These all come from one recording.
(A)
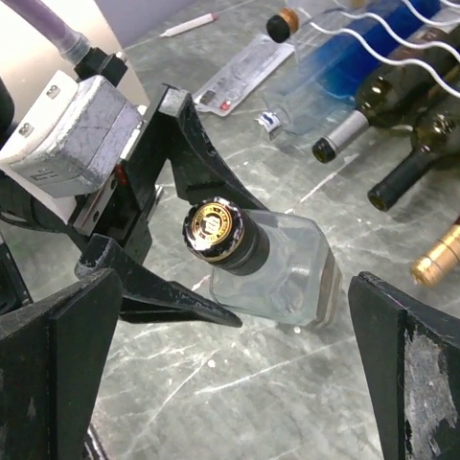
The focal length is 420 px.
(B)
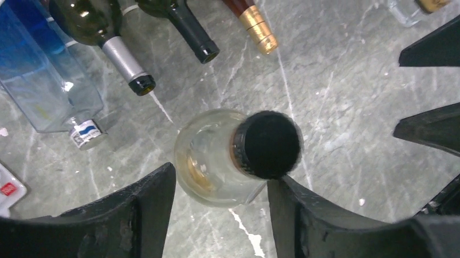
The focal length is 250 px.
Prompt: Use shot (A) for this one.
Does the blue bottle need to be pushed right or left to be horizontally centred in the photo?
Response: left

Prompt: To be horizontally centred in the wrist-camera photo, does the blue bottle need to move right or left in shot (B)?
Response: right

